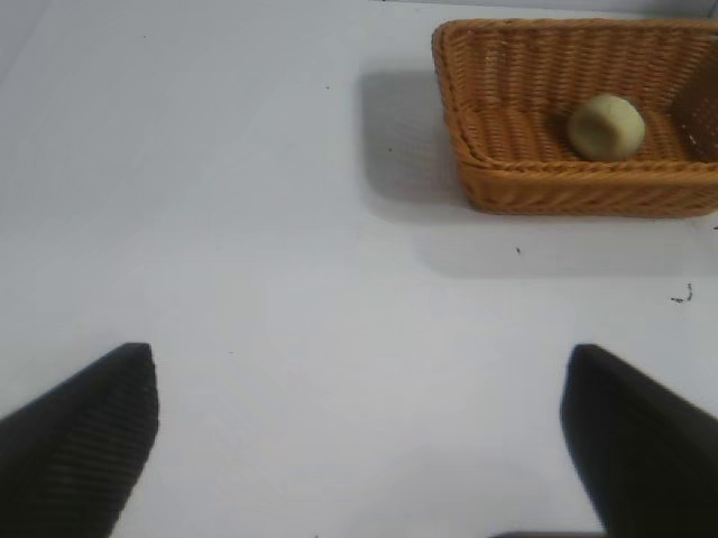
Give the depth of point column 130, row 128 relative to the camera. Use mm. ~475 mm
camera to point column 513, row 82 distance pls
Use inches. ~19.2 in
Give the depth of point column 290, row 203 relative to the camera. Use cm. ~43.5 cm
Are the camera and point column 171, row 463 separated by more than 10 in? yes
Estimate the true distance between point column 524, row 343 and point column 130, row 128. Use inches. ~13.8 in
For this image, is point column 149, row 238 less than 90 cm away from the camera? yes
